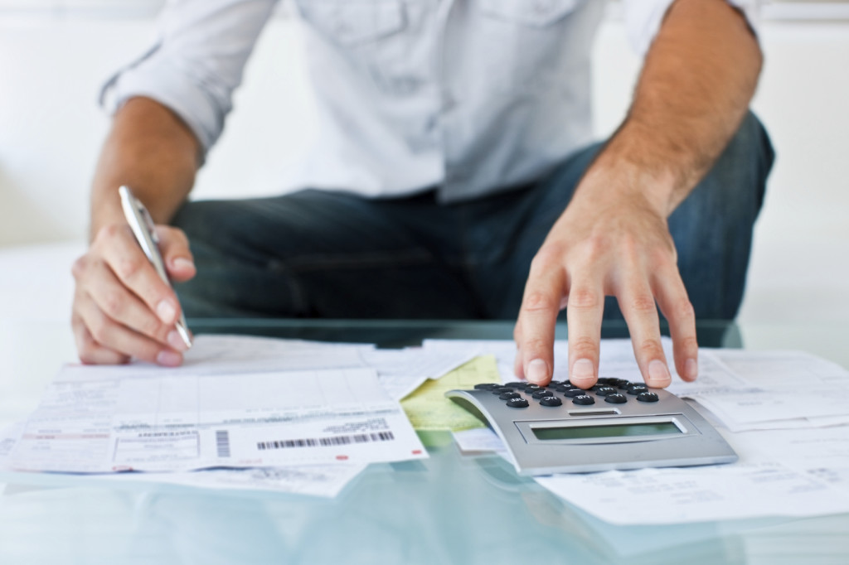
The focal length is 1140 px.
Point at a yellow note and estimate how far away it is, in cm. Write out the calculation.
Pixel: (443, 408)
Endpoints: (412, 423), (495, 363)
Apparent span = √((495 − 412)² + (423 − 363)²) = 102 px
Actual span ≈ 5.6 cm
Depth = focal length × actual span ÷ apparent span = 1140 × 5.6 ÷ 102 = 62.6 cm
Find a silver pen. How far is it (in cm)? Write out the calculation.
Pixel: (148, 245)
Endpoints: (123, 185), (191, 345)
Apparent span = √((191 − 123)² + (345 − 185)²) = 174 px
Actual span ≈ 11.4 cm
Depth = focal length × actual span ÷ apparent span = 1140 × 11.4 ÷ 174 = 74.7 cm
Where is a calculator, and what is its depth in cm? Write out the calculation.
Pixel: (594, 426)
Endpoints: (446, 395), (736, 454)
Apparent span = √((736 − 446)² + (454 − 395)²) = 296 px
Actual span ≈ 14.3 cm
Depth = focal length × actual span ÷ apparent span = 1140 × 14.3 ÷ 296 = 55.1 cm
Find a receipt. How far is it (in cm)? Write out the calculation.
Pixel: (216, 422)
Endpoints: (23, 432), (403, 415)
Apparent span = √((403 − 23)² + (432 − 415)²) = 380 px
Actual span ≈ 19.6 cm
Depth = focal length × actual span ÷ apparent span = 1140 × 19.6 ÷ 380 = 58.8 cm
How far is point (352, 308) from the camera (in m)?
1.072
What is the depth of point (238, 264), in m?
0.985
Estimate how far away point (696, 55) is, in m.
0.909
